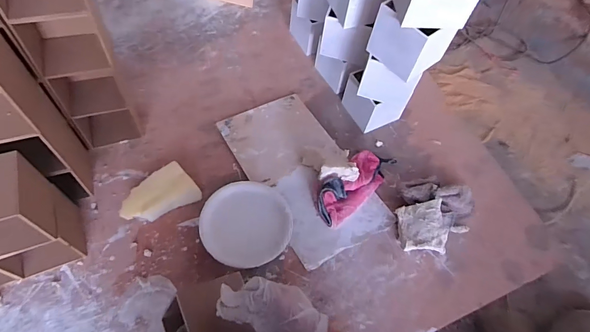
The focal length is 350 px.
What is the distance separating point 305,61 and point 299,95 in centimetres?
13.0

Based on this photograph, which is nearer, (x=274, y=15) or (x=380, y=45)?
(x=380, y=45)

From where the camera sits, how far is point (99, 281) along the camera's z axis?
65.6 cm

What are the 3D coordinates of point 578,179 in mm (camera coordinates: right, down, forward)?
(1308, 63, 1627)

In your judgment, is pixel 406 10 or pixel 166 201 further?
pixel 166 201

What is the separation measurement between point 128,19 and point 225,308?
0.883 meters

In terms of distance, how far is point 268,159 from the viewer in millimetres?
815

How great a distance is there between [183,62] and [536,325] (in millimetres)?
1476

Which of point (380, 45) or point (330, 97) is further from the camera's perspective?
point (330, 97)

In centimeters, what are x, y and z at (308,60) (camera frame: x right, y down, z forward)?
(3.8, -30.2, 101.3)

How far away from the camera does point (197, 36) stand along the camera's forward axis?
997mm

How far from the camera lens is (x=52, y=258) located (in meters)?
0.690

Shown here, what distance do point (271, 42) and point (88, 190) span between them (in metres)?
0.625

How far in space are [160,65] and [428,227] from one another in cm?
75.9

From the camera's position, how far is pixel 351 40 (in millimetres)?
782

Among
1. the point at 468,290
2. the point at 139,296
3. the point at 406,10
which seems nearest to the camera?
the point at 406,10

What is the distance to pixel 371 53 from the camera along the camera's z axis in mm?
714

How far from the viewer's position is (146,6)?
3.362 ft

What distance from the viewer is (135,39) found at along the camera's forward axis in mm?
965

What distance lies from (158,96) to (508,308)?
1.374 m

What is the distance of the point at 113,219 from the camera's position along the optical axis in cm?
71.5

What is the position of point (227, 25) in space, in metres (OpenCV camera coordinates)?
(-0.196, -0.407, 1.021)

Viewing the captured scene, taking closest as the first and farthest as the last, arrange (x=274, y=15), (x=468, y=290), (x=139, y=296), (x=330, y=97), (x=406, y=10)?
(x=406, y=10) → (x=139, y=296) → (x=468, y=290) → (x=330, y=97) → (x=274, y=15)
